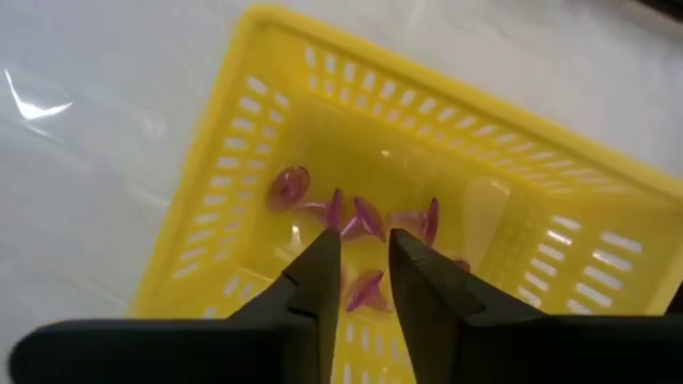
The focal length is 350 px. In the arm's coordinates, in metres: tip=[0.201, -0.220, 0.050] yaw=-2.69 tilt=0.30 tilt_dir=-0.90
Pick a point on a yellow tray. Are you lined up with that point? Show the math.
Yellow tray: pixel (245, 117)
Where the gripper would land: (368, 226)
Gap right in the image ≈ -0.043 m
Gap up in the image ≈ 0.043 m
Image right, in the arm's axes = (cos(yaw), sin(yaw)) = (cos(-2.69), sin(-2.69)) = (-0.900, -0.436)
Image up, in the arm's axes = (-sin(yaw), cos(yaw)) = (0.436, -0.900)
Move = gap right * image right + gap up * image up = -0.043 * (-0.900, -0.436) + 0.043 * (0.436, -0.900) = (0.057, -0.020) m
Target = tip + move = (0.201, -0.220) + (0.057, -0.020) = (0.258, -0.240) m
Length of the move = sqrt(0.057^2 + (-0.020)^2) = 0.060 m
Lined up (within 0.02 m)? 0.060 >= 0.02, so no
